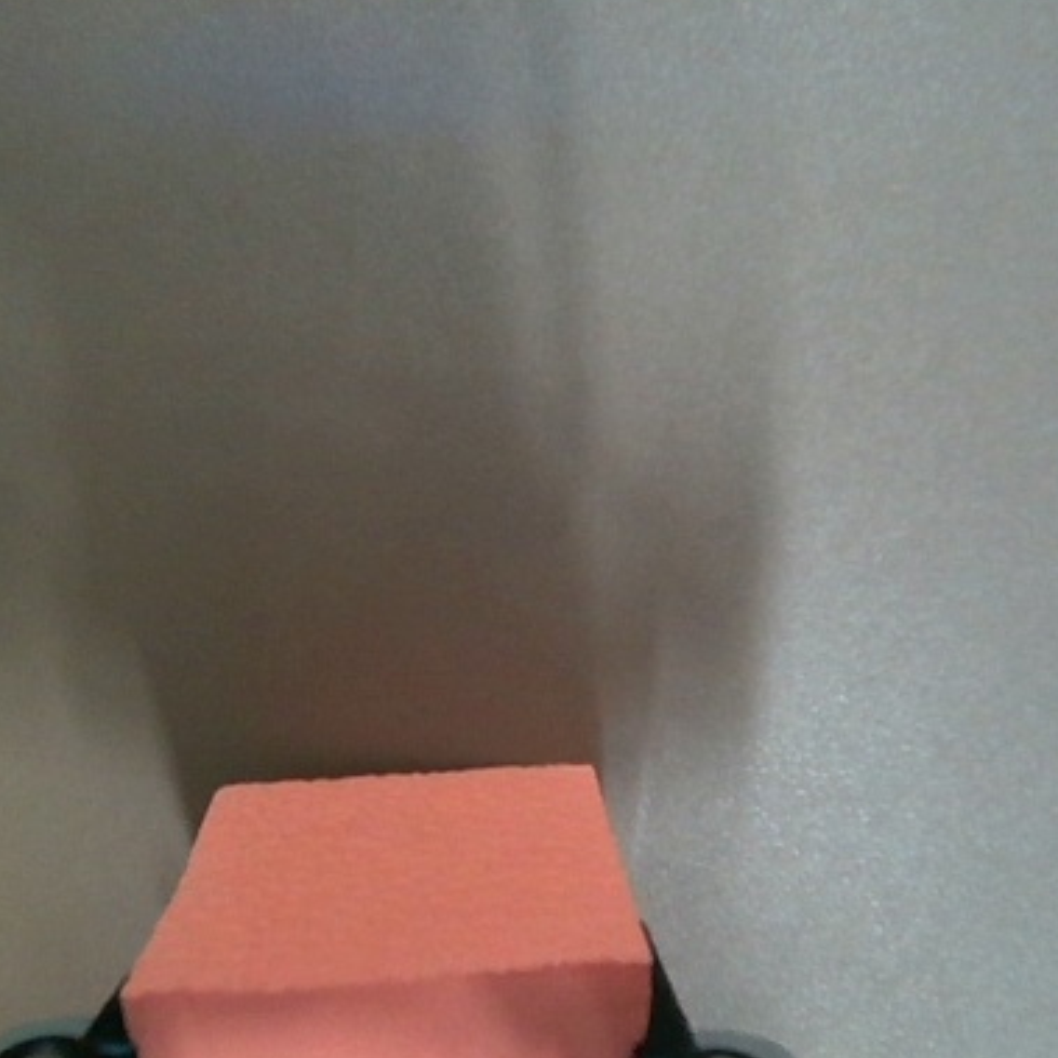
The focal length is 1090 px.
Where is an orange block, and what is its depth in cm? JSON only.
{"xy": [386, 1000], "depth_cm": 11.6}
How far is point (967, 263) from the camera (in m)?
0.14
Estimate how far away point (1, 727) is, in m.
0.18
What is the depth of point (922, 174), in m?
0.14
